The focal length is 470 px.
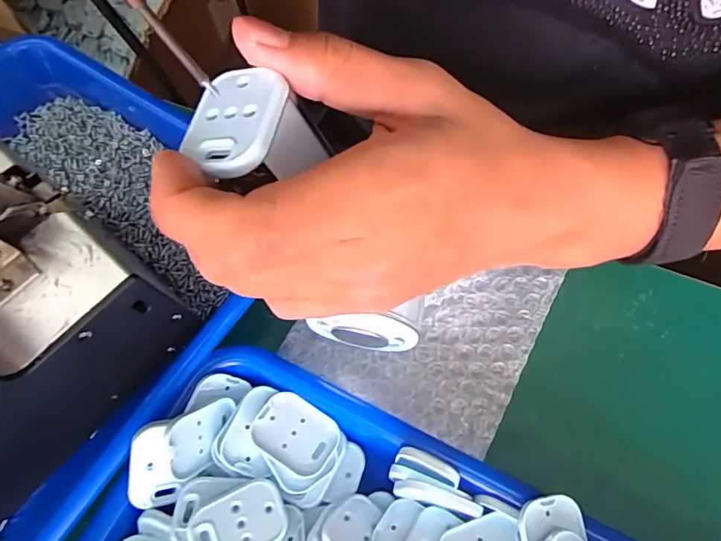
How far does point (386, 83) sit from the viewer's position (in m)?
0.152

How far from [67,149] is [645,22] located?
0.332 metres

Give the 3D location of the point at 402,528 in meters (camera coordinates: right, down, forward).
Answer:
(0.020, 0.117, 0.211)

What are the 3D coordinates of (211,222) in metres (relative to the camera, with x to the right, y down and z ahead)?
(-0.037, -0.012, 0.122)

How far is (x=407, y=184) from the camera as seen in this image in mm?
135

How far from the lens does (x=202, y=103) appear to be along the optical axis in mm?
155

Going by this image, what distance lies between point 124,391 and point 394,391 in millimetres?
136

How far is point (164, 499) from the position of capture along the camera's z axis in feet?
0.736

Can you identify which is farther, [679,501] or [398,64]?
[679,501]

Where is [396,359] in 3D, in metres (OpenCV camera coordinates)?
(0.020, 0.050, 0.261)

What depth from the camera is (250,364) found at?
9.61 inches

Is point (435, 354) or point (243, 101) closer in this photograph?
point (243, 101)

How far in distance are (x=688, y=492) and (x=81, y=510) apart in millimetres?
315

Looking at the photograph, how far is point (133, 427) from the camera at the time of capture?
0.754 ft

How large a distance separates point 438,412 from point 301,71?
0.180m

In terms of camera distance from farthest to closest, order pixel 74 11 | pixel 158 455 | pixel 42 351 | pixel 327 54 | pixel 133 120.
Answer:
pixel 74 11
pixel 133 120
pixel 158 455
pixel 42 351
pixel 327 54

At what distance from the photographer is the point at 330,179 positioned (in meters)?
0.128

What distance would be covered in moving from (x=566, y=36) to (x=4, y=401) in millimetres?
282

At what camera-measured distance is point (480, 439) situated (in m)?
0.241

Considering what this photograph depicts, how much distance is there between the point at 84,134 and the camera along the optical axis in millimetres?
323

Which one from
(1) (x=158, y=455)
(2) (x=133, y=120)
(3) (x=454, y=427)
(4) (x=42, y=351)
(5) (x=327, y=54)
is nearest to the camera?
(5) (x=327, y=54)

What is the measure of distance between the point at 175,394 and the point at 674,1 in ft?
0.872

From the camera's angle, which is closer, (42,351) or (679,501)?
(42,351)
